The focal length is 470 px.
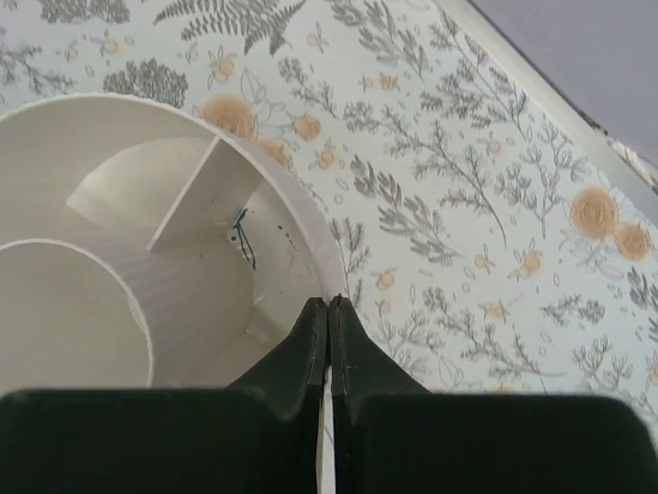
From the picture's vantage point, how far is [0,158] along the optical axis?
0.154 meters

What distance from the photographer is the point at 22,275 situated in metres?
0.141

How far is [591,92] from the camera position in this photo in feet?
1.219

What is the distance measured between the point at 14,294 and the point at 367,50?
0.293 metres

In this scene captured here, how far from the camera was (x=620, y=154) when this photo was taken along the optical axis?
15.19 inches

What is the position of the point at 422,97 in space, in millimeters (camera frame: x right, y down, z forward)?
(71, -113, 356)

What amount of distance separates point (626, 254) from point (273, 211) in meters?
0.323

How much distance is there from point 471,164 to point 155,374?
11.76 inches

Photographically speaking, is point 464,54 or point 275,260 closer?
point 275,260

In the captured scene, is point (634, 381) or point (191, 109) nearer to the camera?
point (191, 109)

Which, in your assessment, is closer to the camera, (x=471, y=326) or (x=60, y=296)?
(x=60, y=296)

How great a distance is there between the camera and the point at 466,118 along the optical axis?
14.16 inches

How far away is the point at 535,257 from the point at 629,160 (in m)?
0.125

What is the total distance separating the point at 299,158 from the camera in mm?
345

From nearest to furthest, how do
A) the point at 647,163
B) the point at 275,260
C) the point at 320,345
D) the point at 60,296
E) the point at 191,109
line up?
the point at 320,345
the point at 60,296
the point at 275,260
the point at 191,109
the point at 647,163

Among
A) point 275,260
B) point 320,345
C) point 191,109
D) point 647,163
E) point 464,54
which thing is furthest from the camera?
point 647,163

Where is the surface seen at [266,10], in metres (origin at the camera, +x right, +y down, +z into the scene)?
(-0.046, -0.174, 0.345)

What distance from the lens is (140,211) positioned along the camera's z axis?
0.183 meters

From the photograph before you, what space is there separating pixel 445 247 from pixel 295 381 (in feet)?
0.949

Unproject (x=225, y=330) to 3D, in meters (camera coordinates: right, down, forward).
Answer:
(-0.037, 0.030, 0.169)

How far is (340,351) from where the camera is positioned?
9.7cm

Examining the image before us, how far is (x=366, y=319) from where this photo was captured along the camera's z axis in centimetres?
34.6

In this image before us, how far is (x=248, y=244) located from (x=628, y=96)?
12.81 inches
